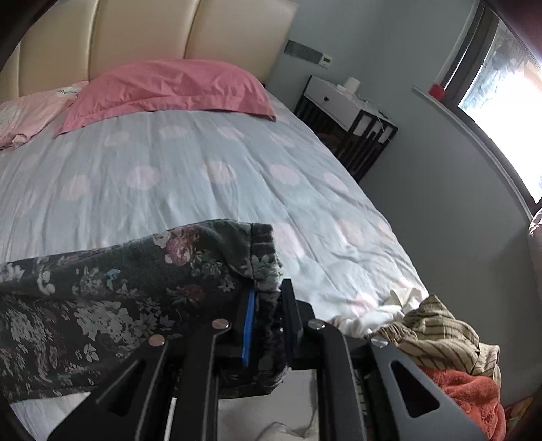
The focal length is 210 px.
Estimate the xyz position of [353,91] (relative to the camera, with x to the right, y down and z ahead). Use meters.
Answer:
(0.543, -0.882, 1.040)

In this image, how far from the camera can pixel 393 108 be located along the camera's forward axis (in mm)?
936

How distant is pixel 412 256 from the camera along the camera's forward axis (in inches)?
40.17

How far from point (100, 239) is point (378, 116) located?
1.246m

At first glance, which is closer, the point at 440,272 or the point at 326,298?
the point at 326,298

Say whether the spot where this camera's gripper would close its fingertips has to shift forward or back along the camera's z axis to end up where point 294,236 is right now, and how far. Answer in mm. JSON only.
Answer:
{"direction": "forward", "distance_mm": 261}

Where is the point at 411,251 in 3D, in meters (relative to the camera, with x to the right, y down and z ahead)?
(0.852, 0.129, 1.027)

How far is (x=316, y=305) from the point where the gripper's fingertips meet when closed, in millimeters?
223

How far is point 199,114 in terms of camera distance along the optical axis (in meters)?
0.499

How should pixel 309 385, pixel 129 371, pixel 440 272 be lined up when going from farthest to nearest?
pixel 440 272, pixel 309 385, pixel 129 371

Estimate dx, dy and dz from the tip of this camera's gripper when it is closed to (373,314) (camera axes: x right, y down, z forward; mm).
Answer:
(140, 78, 108)

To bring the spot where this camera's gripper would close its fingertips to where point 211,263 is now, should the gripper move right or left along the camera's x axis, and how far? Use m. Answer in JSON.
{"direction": "left", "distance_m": 0.031}

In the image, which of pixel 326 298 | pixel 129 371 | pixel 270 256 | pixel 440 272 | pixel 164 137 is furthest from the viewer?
pixel 440 272

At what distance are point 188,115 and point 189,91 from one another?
0.260 ft

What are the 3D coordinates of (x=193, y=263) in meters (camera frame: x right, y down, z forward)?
(-0.040, 0.018, 0.105)

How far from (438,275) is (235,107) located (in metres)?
1.300

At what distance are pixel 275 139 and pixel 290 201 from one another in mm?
251

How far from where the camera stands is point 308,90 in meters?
1.017

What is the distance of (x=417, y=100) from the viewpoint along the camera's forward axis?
2.614ft

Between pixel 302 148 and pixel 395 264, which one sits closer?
pixel 395 264

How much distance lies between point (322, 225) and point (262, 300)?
1.199 ft

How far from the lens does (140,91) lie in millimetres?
393

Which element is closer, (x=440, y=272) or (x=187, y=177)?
(x=187, y=177)

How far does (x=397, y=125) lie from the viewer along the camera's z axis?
0.950m

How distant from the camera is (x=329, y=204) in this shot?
1.623 feet

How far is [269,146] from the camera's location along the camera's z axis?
21.43 inches

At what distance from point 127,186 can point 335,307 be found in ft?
1.380
